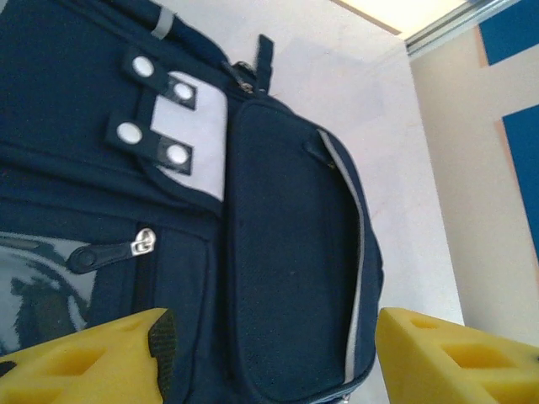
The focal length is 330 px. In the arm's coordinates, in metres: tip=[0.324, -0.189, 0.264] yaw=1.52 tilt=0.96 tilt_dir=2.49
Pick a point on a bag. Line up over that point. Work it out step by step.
Bag: pixel (163, 184)
Going straight down, the gripper lands at: (143, 315)
Error right in the image ≈ 0.005 m
Error up in the image ≈ 0.078 m
Image right, in the arm's axes = (cos(yaw), sin(yaw)) = (cos(1.52), sin(1.52)) = (0.051, 0.999)
Image up, in the arm's axes = (-sin(yaw), cos(yaw)) = (-0.999, 0.051)
Move = error right × image right + error up × image up = 0.005 × (0.051, 0.999) + 0.078 × (-0.999, 0.051) = (-0.078, 0.009) m
Goal = tip + move = (0.324, -0.189) + (-0.078, 0.009) = (0.246, -0.180) m
Distance to move = √((-0.078)² + 0.009²) = 0.079 m
Lined up before moving (within 0.02 m)? 0.079 ≥ 0.02, so no
